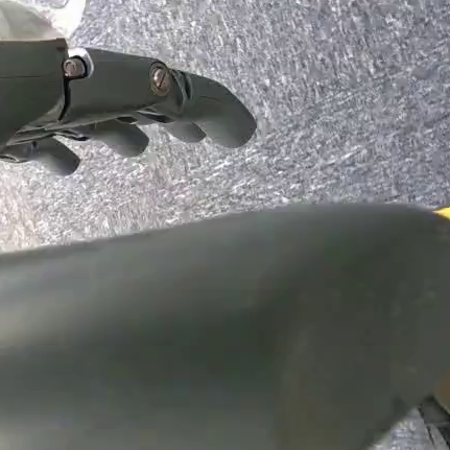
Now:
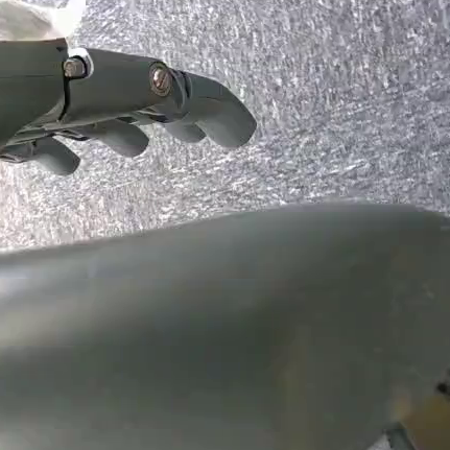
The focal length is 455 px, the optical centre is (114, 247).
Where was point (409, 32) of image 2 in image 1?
[388, 18]
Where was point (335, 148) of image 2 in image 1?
[330, 139]
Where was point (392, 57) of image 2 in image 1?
[374, 44]
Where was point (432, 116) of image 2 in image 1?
[422, 94]
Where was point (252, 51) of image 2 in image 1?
[237, 57]
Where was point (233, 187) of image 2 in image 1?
[234, 190]
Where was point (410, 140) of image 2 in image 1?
[403, 120]
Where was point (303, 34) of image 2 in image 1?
[285, 34]
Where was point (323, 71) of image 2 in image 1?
[309, 66]
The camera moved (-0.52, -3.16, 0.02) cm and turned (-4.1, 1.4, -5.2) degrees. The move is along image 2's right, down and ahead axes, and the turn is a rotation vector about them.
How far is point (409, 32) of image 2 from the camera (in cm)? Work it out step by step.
In image 1: (388, 18)
Lens distortion: too large to triangulate
Depth ≈ 53.3 cm
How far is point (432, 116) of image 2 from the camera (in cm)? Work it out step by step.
In image 1: (422, 94)
Lens distortion: too large to triangulate
Depth ≈ 52.0 cm
